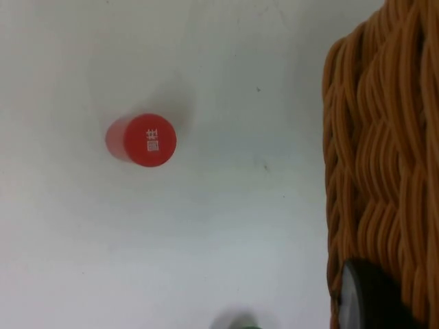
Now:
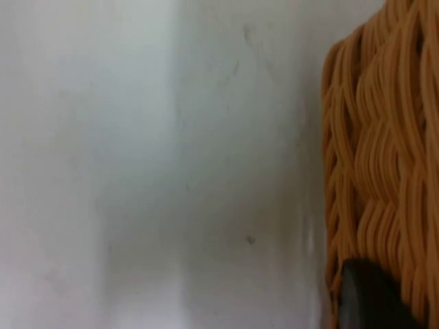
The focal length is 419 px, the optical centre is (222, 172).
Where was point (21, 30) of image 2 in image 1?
out of view
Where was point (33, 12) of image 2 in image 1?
out of view
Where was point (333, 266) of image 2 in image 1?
on the gripper
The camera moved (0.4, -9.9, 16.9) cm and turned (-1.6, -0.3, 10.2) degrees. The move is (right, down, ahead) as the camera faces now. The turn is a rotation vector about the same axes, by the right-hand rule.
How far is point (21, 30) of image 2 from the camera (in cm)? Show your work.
In image 1: out of view, so can't triangulate
Depth: about 11.5 cm
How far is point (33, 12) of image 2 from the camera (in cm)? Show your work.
In image 1: out of view, so can't triangulate
Depth: about 11.7 cm
